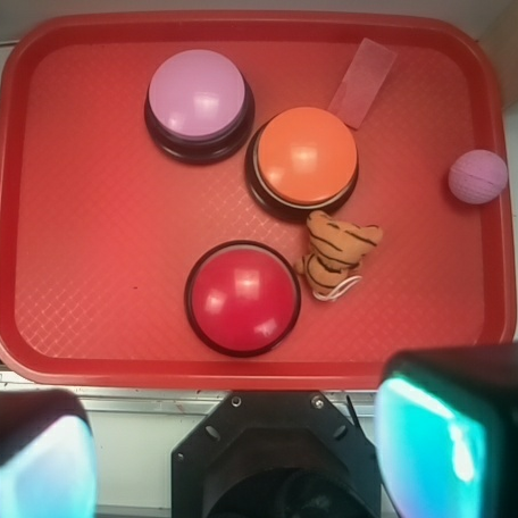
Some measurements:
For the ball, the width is 4.3 cm.
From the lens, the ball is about 27.3 cm away.
